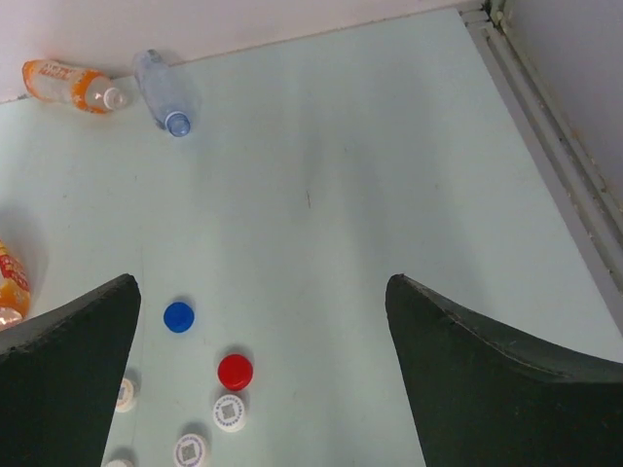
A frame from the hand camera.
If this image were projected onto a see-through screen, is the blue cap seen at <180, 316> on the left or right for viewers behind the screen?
Right
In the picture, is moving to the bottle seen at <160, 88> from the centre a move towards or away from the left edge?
Towards
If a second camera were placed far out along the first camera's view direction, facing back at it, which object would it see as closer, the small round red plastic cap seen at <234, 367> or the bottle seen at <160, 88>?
The bottle
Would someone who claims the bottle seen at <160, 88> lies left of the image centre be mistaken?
No
